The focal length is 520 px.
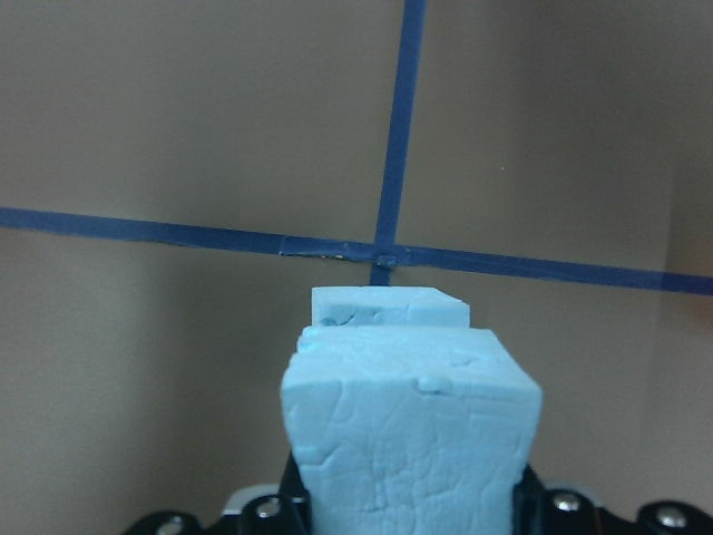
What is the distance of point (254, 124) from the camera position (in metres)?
0.243

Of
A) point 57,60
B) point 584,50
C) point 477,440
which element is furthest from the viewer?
point 584,50

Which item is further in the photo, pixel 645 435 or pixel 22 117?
pixel 645 435

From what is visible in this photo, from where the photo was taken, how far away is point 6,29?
22.8 cm

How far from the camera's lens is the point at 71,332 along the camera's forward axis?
24.8 centimetres

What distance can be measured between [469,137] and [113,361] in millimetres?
205

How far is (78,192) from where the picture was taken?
0.786 ft

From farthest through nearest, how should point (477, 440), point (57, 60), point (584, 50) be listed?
point (584, 50) → point (57, 60) → point (477, 440)

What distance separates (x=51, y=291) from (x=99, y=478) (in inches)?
3.80

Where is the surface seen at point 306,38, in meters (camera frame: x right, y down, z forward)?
(-0.027, -0.105, 0.240)

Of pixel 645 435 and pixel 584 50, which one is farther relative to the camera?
pixel 645 435

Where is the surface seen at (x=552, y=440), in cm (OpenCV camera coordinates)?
(10.0, 9.4, 28.1)

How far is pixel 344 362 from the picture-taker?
130 mm

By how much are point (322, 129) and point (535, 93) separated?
4.15 inches

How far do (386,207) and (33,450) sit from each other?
209mm

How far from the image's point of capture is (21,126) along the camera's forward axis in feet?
0.765

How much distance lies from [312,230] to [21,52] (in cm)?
15.0

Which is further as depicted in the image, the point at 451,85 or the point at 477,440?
the point at 451,85

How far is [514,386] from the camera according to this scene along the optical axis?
122 mm

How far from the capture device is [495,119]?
0.835 feet

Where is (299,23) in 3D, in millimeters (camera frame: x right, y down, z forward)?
(-31, -111, 239)

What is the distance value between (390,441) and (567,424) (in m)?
0.195

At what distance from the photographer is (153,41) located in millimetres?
234
